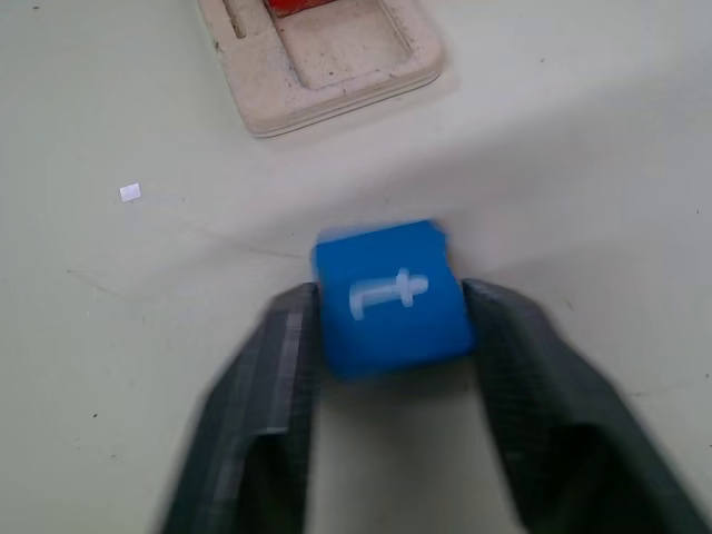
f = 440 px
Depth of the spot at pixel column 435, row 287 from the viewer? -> 92 millimeters
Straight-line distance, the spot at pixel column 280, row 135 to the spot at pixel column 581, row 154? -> 83 millimeters
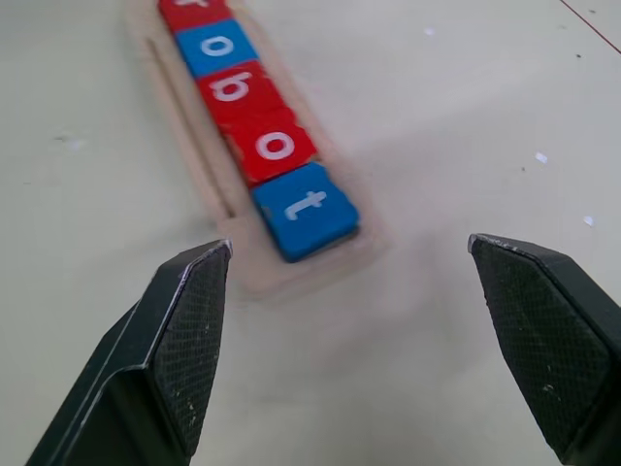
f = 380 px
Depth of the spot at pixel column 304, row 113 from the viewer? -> 171 millimeters
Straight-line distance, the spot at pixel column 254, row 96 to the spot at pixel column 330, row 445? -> 136 millimeters
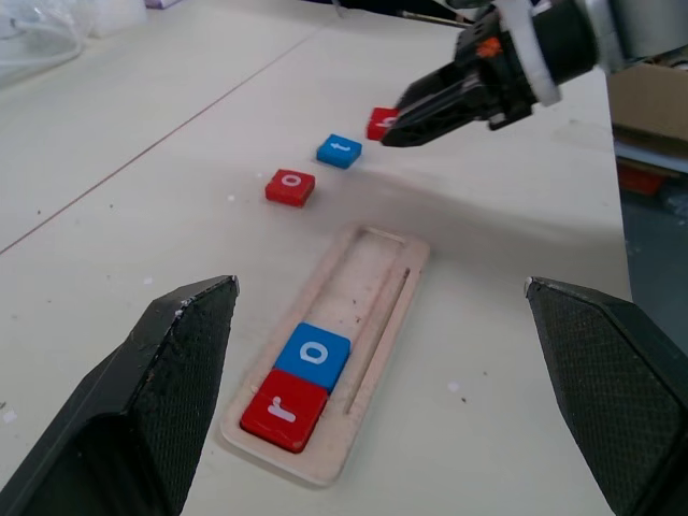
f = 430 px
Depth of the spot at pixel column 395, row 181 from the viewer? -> 338 millimeters
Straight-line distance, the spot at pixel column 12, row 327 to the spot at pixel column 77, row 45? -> 384 millimeters
